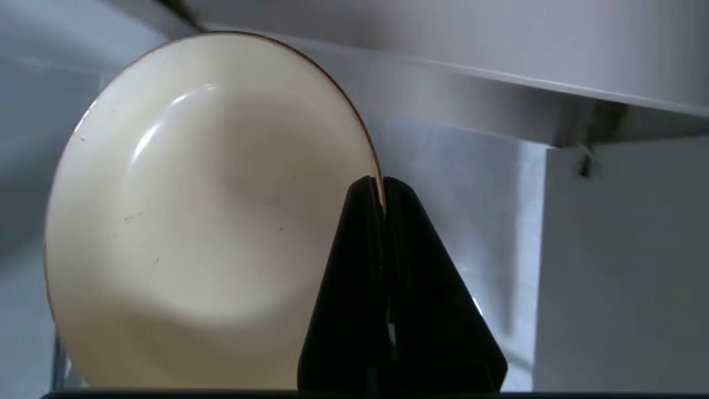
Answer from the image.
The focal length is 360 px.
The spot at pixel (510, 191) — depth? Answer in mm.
640 millimeters.
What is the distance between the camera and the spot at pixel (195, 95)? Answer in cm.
15.8 centimeters.
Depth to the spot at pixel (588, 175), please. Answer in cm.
44.9 centimeters.
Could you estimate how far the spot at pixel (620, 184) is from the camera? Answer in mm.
384 millimeters.
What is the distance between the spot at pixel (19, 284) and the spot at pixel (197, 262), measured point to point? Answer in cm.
70.0 centimeters.
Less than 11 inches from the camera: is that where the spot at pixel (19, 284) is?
Nope.
